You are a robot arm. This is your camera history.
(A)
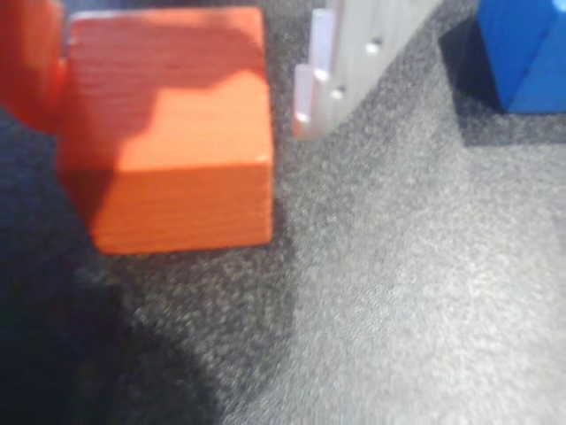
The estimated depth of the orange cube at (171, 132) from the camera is 8.7 centimeters.
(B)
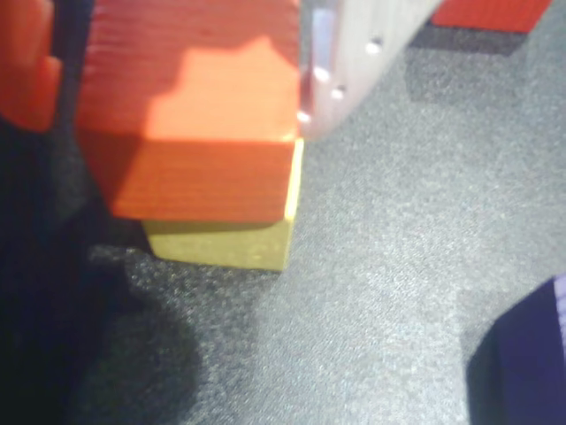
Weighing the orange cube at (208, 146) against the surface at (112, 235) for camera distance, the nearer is the orange cube at (208, 146).
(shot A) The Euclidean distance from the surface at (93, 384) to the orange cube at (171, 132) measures 4.6 centimeters.
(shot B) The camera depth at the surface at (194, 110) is 7.9 centimeters.
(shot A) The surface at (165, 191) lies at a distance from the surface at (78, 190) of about 1.3 centimeters.
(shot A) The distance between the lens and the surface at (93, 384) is 9.7 centimeters.
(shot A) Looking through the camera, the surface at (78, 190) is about 8.8 centimeters away.
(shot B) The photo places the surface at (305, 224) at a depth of 13.6 centimeters.
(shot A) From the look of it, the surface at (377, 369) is 9.9 centimeters from the camera.
